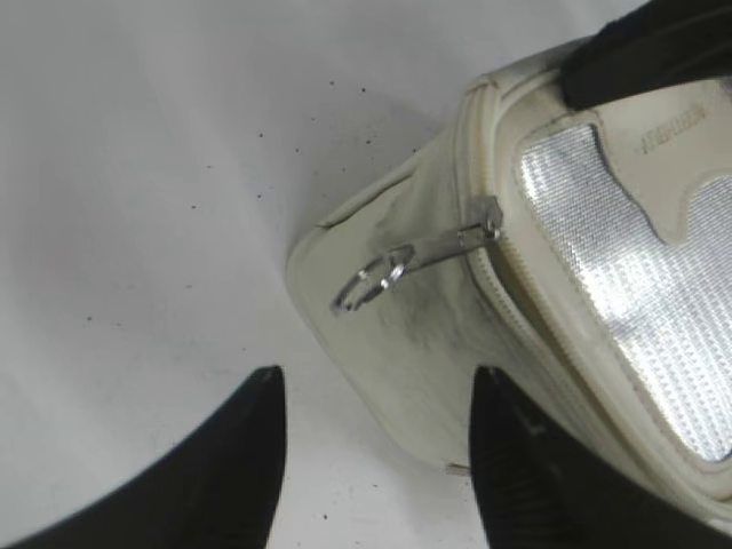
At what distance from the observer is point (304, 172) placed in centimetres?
28.7

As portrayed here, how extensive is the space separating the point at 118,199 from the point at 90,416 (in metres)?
0.089

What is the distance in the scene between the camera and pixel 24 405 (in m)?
0.208

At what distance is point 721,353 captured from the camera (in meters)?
0.175

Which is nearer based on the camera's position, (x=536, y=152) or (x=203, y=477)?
(x=203, y=477)

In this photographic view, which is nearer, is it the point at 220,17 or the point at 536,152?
the point at 536,152

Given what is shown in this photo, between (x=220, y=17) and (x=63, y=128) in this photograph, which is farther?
(x=220, y=17)

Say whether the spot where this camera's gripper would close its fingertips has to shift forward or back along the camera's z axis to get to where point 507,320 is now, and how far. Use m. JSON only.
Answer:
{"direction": "forward", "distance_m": 0.028}

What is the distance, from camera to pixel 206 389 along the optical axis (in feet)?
0.781

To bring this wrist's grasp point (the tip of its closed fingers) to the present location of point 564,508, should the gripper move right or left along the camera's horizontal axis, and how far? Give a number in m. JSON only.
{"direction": "right", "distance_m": 0.022}

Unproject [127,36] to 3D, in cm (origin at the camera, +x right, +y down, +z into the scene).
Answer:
(-11.1, -10.2, 26.4)

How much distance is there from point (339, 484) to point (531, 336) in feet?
0.477

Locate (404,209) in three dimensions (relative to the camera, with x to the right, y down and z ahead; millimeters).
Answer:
(12, -14, 176)

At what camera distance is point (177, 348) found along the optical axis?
237 millimetres

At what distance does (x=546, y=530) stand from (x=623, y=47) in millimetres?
122

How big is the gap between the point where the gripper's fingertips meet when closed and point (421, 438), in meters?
0.130

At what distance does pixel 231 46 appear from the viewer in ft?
0.943

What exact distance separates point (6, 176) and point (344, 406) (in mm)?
172

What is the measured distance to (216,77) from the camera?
27.9cm

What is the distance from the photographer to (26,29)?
0.803 ft

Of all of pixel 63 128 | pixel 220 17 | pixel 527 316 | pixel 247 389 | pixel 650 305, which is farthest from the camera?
pixel 220 17

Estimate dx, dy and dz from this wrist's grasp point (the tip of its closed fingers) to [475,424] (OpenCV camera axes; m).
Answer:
(0.019, -0.001, -0.006)

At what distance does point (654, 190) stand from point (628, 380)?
0.211 feet

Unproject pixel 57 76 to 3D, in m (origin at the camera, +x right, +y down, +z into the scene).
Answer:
(-0.133, -0.078, 0.245)

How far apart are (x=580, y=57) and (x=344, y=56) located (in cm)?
18.3

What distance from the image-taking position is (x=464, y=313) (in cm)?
15.9

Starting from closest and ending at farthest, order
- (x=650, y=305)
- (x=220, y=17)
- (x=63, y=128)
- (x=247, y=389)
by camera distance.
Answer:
(x=247, y=389), (x=650, y=305), (x=63, y=128), (x=220, y=17)
